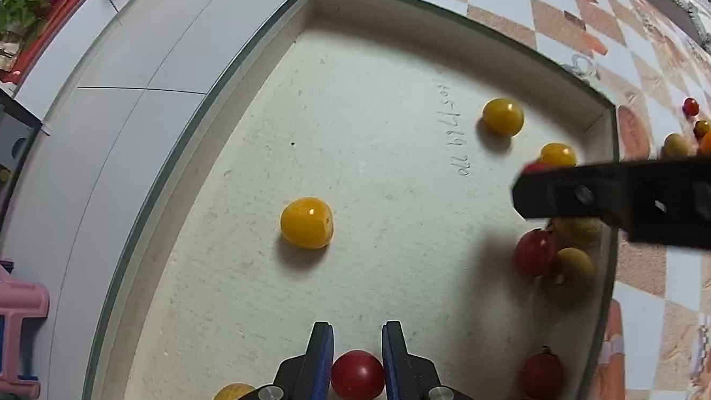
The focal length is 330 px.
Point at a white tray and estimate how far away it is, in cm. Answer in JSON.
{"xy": [388, 107], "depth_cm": 16.7}
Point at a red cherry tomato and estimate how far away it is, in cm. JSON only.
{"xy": [357, 376], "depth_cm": 11.1}
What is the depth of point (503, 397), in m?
0.141
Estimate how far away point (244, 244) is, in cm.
14.7
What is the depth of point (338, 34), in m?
0.177
